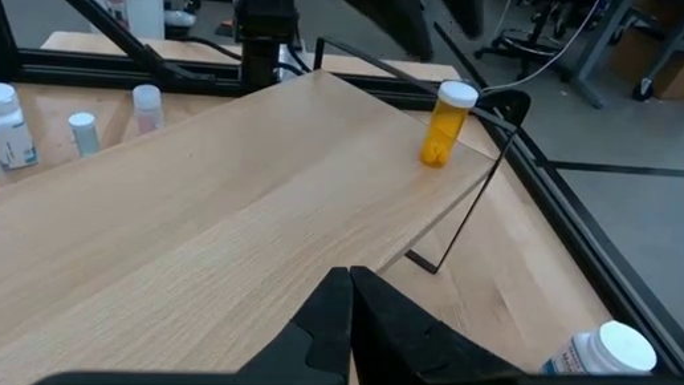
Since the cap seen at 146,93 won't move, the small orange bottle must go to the left in the image to meet it.
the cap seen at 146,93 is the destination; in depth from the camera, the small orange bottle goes farther
